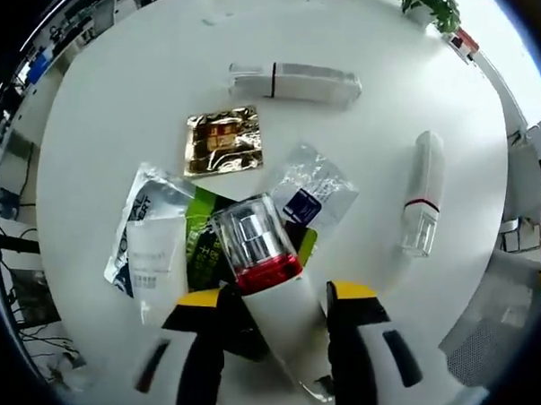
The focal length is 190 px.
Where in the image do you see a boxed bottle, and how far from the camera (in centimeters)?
(294, 81), 13.9 centimeters

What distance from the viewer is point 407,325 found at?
0.121 m

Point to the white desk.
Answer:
(115, 118)

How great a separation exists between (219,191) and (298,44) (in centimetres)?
22.0

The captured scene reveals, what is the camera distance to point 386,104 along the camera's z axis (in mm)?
167

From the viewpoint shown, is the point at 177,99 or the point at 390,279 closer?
the point at 390,279

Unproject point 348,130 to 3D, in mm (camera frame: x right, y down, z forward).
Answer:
(73, -67, 157)

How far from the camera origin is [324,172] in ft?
0.481

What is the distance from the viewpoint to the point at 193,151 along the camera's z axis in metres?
0.146

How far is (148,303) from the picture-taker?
0.339ft

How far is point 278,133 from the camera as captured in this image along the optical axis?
153 mm

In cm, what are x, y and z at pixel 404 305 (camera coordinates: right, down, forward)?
(12.5, 9.8, 12.5)

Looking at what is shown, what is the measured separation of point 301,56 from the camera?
178mm

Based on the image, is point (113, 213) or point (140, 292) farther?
point (113, 213)

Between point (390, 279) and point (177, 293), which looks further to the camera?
point (390, 279)

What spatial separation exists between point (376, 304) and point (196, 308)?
87mm

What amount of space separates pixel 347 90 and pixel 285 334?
19.3cm

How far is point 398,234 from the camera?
5.46 inches

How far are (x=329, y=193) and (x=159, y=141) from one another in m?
0.160
